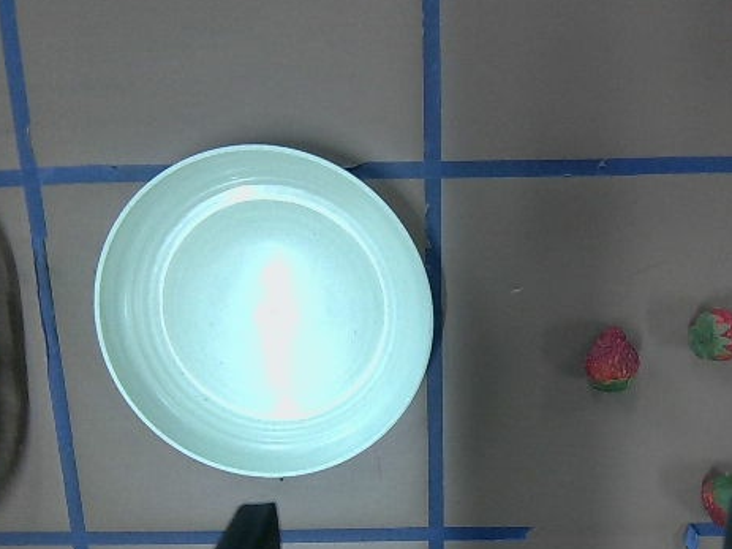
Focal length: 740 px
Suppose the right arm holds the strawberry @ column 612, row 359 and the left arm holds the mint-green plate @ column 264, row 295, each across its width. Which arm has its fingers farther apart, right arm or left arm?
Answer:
left arm
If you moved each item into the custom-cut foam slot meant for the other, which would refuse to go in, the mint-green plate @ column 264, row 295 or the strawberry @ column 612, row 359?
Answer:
the mint-green plate
